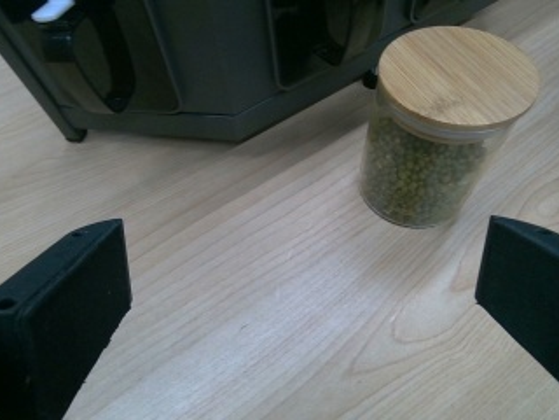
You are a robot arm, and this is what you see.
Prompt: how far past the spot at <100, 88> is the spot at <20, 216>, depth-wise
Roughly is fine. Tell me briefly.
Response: Looks like 4 centimetres.

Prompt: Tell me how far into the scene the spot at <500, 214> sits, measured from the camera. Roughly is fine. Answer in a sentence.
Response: The camera is 22 centimetres from the spot at <500, 214>.

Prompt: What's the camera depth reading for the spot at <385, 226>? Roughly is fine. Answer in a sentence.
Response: It's roughly 22 centimetres from the lens.

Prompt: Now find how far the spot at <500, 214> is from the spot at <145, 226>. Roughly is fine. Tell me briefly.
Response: About 20 centimetres apart.

